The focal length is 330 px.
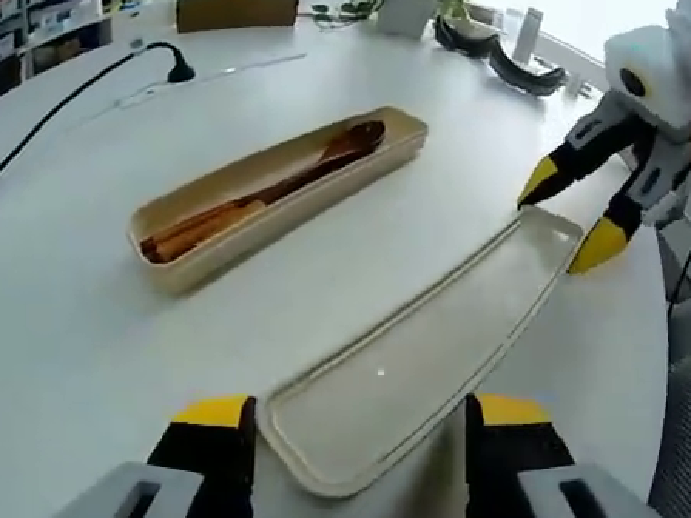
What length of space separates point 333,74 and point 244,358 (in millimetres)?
388

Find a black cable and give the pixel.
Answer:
[22, 145]

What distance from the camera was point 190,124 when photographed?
26.5 centimetres

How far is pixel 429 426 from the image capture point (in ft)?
0.39

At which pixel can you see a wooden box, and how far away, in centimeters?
[238, 10], 57.9 centimeters

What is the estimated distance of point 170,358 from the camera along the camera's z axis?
129mm

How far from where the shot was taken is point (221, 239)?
15.9 centimetres

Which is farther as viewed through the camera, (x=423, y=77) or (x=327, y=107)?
(x=423, y=77)

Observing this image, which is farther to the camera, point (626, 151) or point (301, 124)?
point (626, 151)

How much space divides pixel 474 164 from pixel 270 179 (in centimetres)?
18.5

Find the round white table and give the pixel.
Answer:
(30, 338)

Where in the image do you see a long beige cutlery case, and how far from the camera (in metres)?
(184, 250), 0.159 metres

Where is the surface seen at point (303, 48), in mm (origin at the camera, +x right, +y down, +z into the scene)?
(-82, -365, 483)

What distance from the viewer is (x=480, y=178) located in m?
0.26

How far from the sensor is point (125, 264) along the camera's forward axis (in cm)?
15.8

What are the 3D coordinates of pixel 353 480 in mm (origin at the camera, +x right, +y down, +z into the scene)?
(1, 82, 101)

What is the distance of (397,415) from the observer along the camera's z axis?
0.401ft

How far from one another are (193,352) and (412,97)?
0.37 meters

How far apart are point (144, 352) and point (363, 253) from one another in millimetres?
128

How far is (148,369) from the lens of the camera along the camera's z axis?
124 millimetres

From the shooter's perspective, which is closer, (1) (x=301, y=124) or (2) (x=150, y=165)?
(2) (x=150, y=165)
